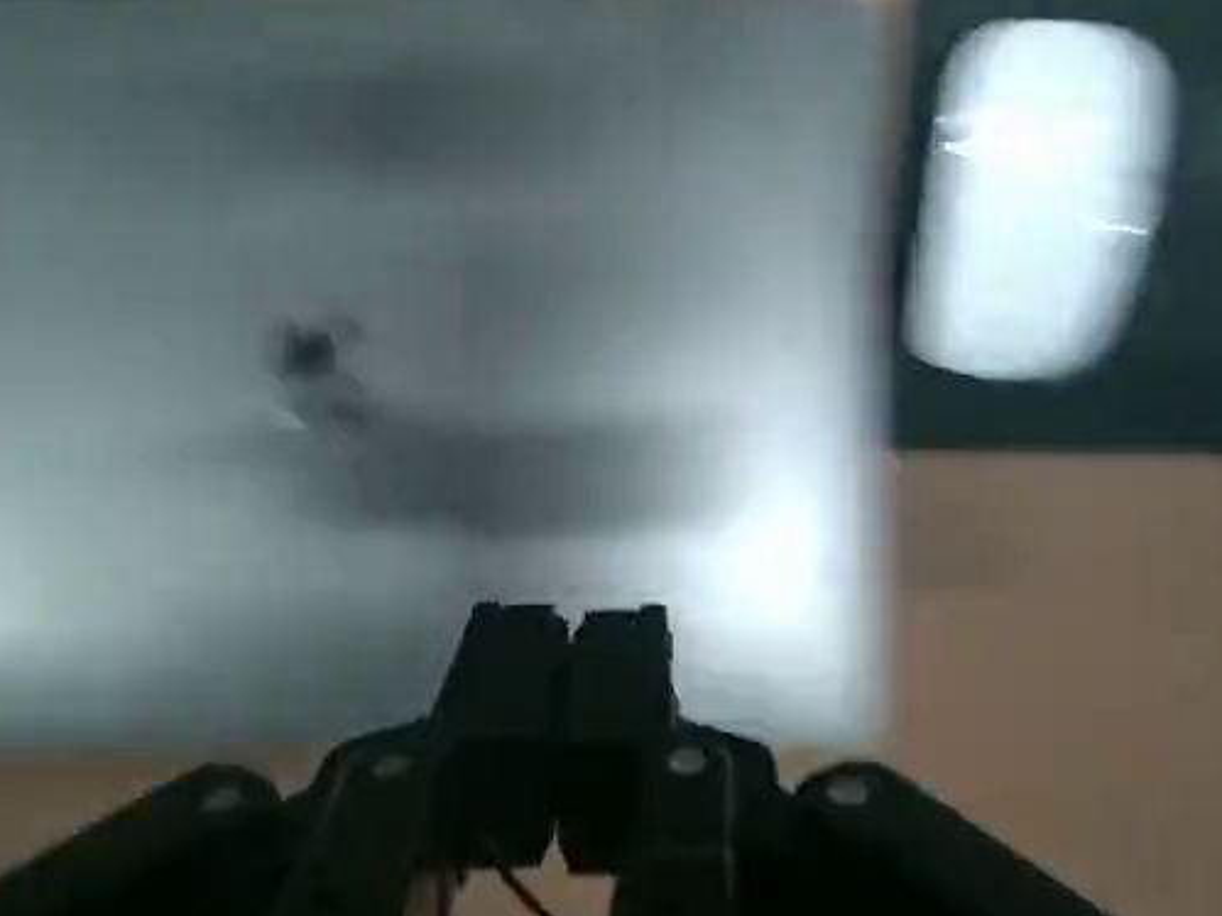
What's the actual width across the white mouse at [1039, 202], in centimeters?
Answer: 8 centimeters
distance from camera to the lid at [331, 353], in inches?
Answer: 10 inches
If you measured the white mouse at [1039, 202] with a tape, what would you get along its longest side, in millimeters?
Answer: 115 millimeters
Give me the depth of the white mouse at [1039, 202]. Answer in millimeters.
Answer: 295 millimeters
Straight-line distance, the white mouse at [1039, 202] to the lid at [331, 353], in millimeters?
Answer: 218 millimeters
